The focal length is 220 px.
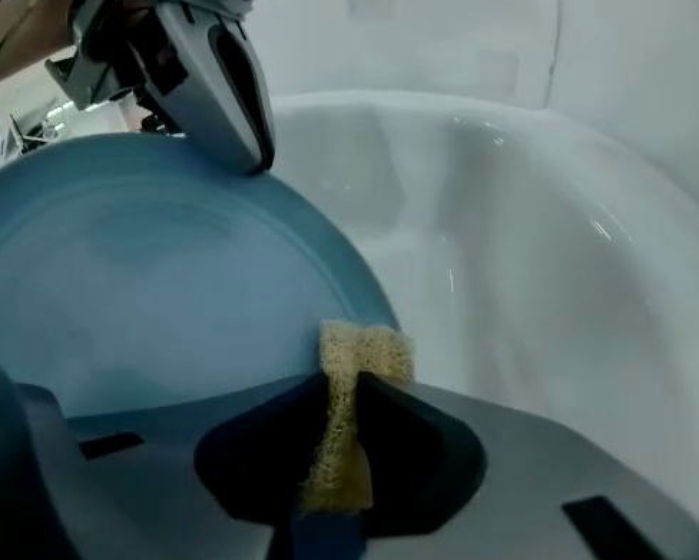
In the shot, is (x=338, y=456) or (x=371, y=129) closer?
(x=338, y=456)

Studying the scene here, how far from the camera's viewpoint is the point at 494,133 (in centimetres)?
12.8

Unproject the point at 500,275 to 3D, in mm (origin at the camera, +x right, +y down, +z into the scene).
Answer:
(97, -2, 123)

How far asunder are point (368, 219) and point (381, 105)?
0.357 ft

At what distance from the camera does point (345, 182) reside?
196 mm

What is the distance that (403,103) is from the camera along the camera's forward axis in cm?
16.5

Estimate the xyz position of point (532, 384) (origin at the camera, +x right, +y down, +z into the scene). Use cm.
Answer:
(9.7, 5.7, 9.0)

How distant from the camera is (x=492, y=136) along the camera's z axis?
0.131 metres

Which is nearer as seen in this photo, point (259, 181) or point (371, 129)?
point (259, 181)

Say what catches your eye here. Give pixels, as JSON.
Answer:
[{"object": "white basin wall", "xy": [557, 275]}, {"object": "sponge", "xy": [364, 358]}]

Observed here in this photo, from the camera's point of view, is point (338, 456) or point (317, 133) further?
point (317, 133)

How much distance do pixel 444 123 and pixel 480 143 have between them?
0.035m

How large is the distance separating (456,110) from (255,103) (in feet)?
0.542

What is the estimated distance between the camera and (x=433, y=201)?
7.32 inches

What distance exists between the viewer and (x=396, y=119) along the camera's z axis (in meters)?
0.160

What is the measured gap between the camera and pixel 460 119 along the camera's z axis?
14.5 cm

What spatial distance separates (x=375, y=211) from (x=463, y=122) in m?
0.112

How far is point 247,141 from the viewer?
0.098 meters
